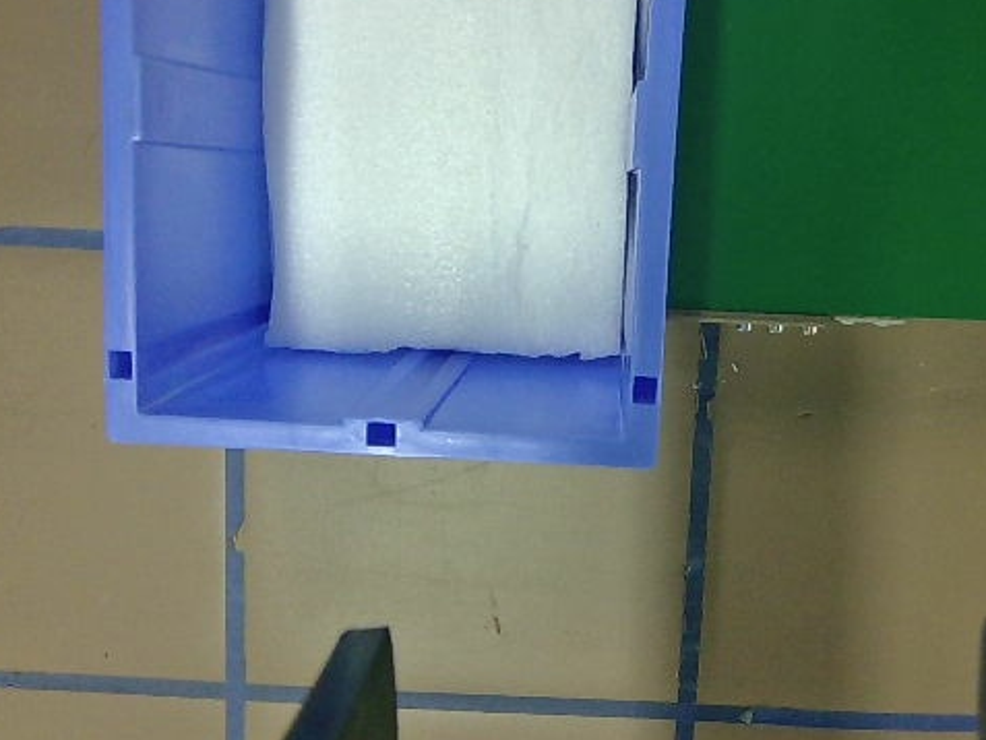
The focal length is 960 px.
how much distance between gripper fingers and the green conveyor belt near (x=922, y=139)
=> Approx. 11.7 inches.
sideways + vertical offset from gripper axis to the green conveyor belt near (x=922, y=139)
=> Right: 4.7 inches / up: 3.9 inches.
